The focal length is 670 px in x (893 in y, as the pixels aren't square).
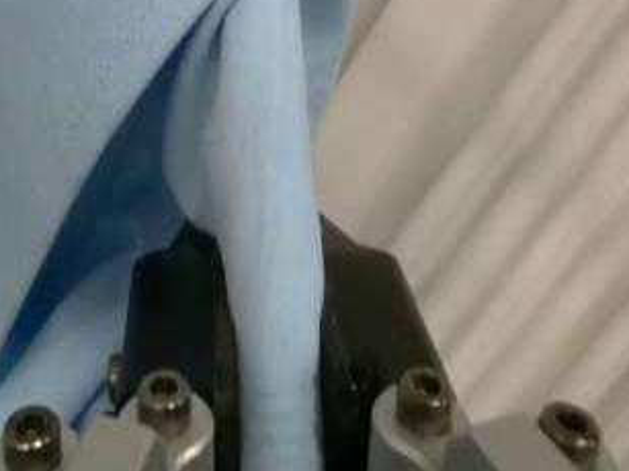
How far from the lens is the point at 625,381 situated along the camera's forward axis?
0.507 m

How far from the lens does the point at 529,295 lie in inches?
19.89

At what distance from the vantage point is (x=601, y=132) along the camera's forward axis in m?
0.482

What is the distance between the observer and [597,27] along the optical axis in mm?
472

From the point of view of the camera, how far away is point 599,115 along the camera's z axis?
1.576 feet

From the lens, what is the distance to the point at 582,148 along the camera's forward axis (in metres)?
0.486

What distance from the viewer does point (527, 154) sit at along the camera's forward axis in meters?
0.495
